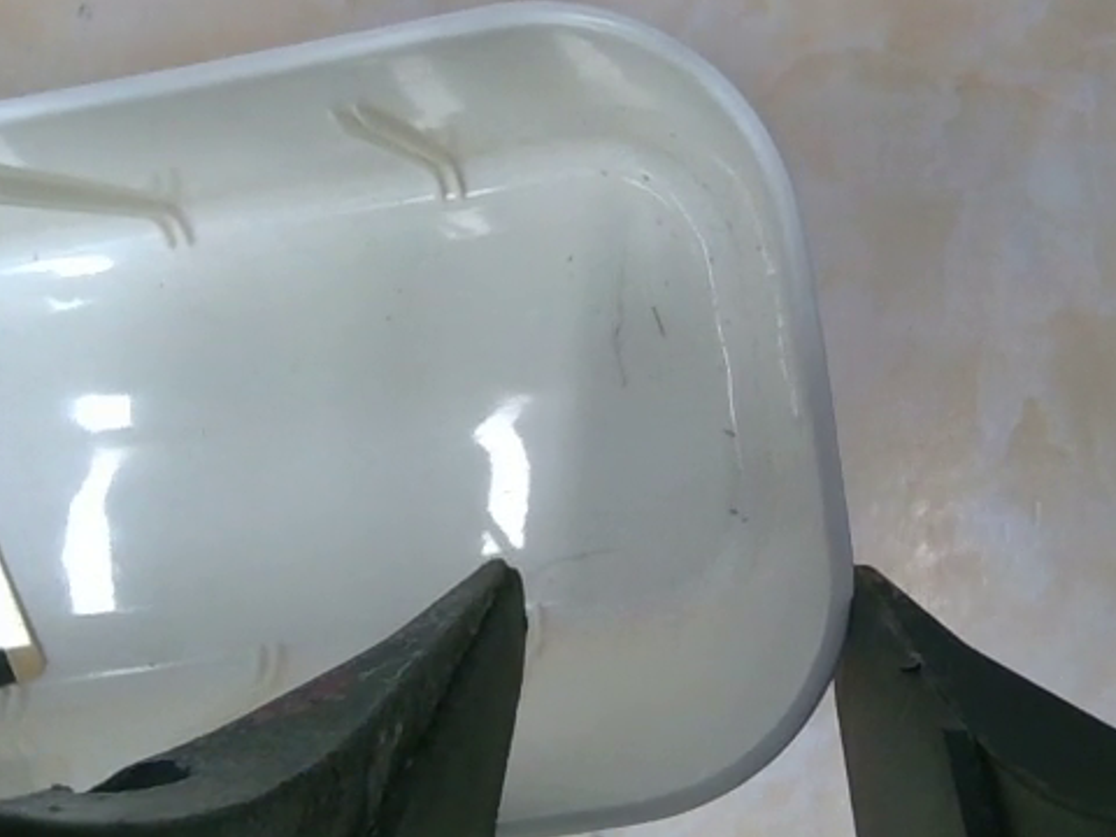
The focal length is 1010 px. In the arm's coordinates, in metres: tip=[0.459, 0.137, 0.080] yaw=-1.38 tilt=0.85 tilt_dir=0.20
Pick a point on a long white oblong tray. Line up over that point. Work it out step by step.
Long white oblong tray: pixel (361, 296)
Going straight down, the gripper lands at: (686, 541)
Error right in the image ≈ -0.064 m
Error up in the image ≈ 0.048 m
Image right, in the arm's axes = (cos(yaw), sin(yaw)) = (cos(-1.38), sin(-1.38)) = (0.190, -0.982)
Image up, in the arm's axes = (-sin(yaw), cos(yaw)) = (0.982, 0.190)
Move = error right × image right + error up × image up = -0.064 × (0.190, -0.982) + 0.048 × (0.982, 0.190) = (0.035, 0.072) m
Goal = tip + move = (0.459, 0.137) + (0.035, 0.072) = (0.494, 0.209) m
Distance to move = √(0.035² + 0.072²) = 0.080 m
Lined up before the move (within 0.02 m)? 0.080 ≥ 0.02, so no
